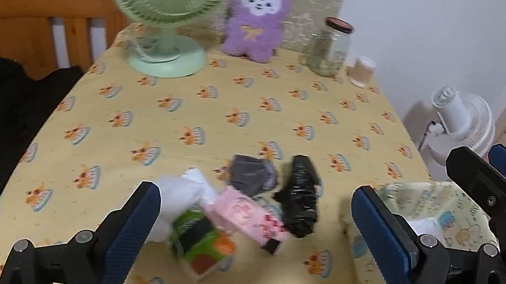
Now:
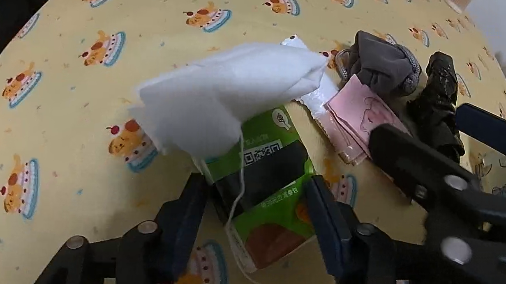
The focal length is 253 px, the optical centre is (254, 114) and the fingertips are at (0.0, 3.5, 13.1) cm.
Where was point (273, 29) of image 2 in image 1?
[185, 159]
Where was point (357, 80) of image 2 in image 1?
[232, 187]
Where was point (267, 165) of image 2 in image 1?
[187, 234]
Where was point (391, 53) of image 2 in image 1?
[251, 168]
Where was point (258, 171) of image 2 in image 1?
[185, 237]
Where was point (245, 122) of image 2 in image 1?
[171, 223]
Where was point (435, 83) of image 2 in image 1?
[292, 177]
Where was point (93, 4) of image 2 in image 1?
[73, 142]
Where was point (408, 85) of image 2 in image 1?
[266, 185]
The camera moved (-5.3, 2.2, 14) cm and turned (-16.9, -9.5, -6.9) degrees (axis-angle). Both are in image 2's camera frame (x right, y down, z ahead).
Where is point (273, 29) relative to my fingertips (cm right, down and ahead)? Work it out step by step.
Match in image 1: (185, 159)
Lens distortion: too large to triangulate
Depth by eye ≈ 20.1 cm
Right of the camera ≈ 1.6 cm
Down from the camera ≈ -7.1 cm
From the fingertips = (right, down, depth) - fingertips = (1.6, -7.1, 20.1) - (0.0, 3.5, 13.1) = (1.6, -10.6, 7.0) cm
Is that point where the fingertips would close? no
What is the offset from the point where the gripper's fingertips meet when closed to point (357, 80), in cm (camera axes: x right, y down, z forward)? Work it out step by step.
Match in image 1: (232, 187)
Lens distortion: too large to triangulate
Depth by eye ≈ 16.4 cm
Right of the camera ≈ 7.2 cm
Down from the camera ≈ -2.4 cm
From the fingertips = (right, down, depth) - fingertips = (7.2, -2.4, 16.4) - (0.0, 3.5, 13.1) = (7.2, -5.9, 3.3) cm
Is that point where the fingertips would close? no
